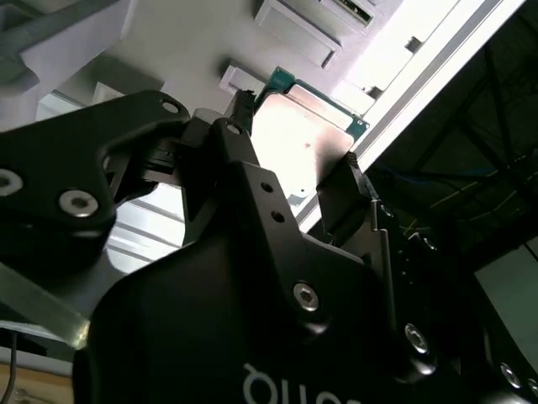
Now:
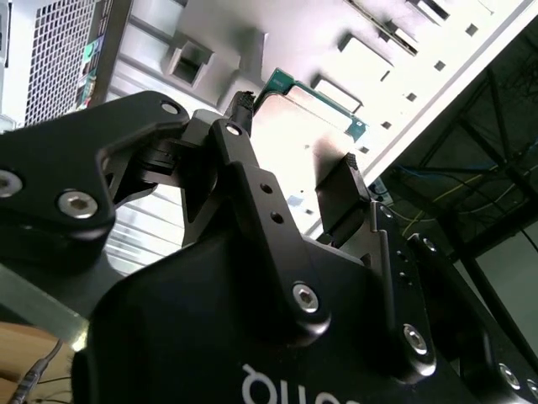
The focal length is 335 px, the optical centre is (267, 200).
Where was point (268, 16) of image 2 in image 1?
out of view
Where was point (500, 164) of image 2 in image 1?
[500, 169]
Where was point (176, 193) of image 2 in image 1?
hidden
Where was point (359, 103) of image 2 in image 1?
hidden
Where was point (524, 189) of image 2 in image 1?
[525, 197]
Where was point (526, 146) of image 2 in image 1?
[531, 149]
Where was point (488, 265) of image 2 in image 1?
[487, 281]
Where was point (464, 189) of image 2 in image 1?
[460, 197]
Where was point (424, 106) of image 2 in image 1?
[394, 101]
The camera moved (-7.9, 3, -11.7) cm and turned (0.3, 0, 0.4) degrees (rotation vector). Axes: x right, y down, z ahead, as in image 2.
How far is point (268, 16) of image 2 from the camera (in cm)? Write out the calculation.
Match in image 1: out of view, so can't triangulate
Depth by eye ≈ 31.0 cm
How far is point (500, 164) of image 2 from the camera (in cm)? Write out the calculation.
Match in image 1: (500, 169)
Lens distortion: small
Corrected for the turn = (500, 169) rotated by (-0.3, 0, -0.4) degrees = (500, 169)
Disparity in y = 169 − 164 = 5 px, too small to triangulate
Depth by eye ≈ 101.0 cm
